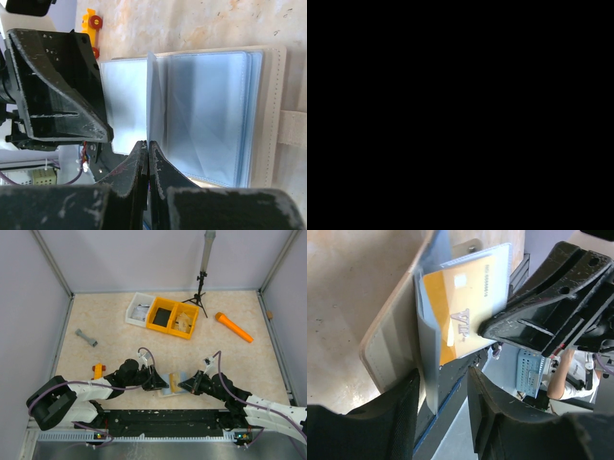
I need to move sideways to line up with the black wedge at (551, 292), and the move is ninety-one millimetres right.
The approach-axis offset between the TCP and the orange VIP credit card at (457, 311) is thirty-seven millimetres.
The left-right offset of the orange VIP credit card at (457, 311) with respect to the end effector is nine millimetres right.
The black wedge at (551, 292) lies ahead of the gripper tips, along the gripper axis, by sixty-nine millimetres.
